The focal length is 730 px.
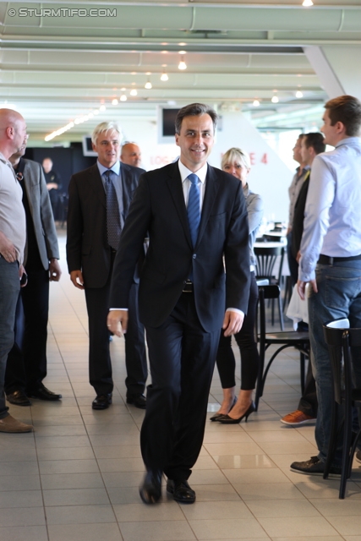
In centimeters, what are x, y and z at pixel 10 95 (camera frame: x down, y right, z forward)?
(-380, -369, 1587)

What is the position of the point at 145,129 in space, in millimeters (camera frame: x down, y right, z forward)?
(-4397, -1083, 22797)

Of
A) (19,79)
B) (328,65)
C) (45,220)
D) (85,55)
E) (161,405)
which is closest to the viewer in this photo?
(161,405)

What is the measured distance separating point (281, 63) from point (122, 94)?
4976mm

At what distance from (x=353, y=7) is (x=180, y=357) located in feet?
17.8

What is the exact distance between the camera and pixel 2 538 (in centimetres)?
292

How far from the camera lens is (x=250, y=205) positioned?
4.69 m

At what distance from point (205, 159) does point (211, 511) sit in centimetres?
156

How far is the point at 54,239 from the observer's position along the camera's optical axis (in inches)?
201

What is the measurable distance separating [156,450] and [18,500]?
68 cm

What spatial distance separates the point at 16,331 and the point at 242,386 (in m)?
1.69

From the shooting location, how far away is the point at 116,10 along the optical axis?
7.88 metres

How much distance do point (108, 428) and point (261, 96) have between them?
39.7 ft

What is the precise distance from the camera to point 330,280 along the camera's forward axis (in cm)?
357

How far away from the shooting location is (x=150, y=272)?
3248 mm

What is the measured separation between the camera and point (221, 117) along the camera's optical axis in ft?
51.9

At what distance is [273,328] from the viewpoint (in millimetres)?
8008

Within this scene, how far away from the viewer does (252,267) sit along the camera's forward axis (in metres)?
4.52

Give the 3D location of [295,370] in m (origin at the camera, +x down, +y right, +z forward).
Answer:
(0.84, 0.96, 6.12)

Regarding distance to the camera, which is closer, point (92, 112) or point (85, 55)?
point (85, 55)

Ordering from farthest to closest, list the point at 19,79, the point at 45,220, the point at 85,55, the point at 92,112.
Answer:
the point at 92,112
the point at 19,79
the point at 85,55
the point at 45,220

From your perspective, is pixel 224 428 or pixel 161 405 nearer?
pixel 161 405

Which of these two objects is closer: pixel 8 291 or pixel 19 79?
pixel 8 291
